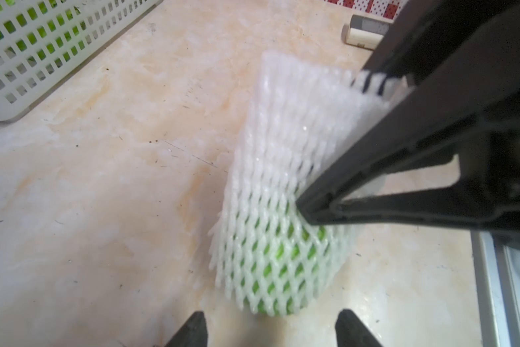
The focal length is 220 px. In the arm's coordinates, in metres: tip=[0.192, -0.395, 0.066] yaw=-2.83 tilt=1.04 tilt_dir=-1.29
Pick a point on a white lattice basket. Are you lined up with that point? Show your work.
White lattice basket: pixel (19, 43)
Going straight down, the gripper lands at: (266, 331)
Error right in the picture ~ -0.204 m
Error up in the picture ~ 0.185 m
Picture right, in the arm's axes = (cos(yaw), sin(yaw)) = (cos(-2.83), sin(-2.83)) = (-0.952, -0.307)
Picture up, in the arm's axes = (-sin(yaw), cos(yaw)) = (0.307, -0.952)
Move = error right * picture right + error up * picture up = -0.204 * (-0.952, -0.307) + 0.185 * (0.307, -0.952) = (0.251, -0.113) m
New position = tip + move = (0.192, -0.395) + (0.251, -0.113) = (0.443, -0.508) m
Distance to move = sqrt(0.251**2 + (-0.113)**2) = 0.275 m
Lined up (within 0.02 m)? 0.275 >= 0.02, so no
